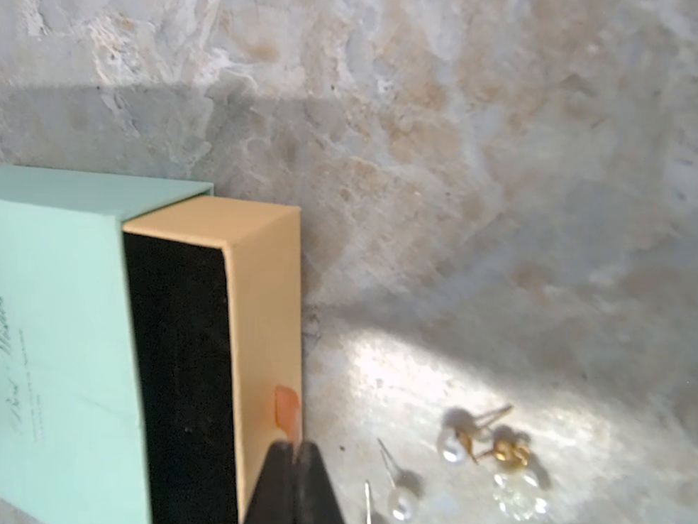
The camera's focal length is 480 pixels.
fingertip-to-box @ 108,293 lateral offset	0.044 m left.
